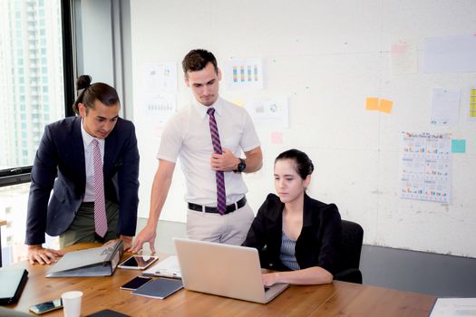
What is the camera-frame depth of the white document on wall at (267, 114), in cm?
368.4
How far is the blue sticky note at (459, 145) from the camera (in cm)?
310.7
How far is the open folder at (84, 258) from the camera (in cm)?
221.5
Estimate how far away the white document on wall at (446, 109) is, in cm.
312.1
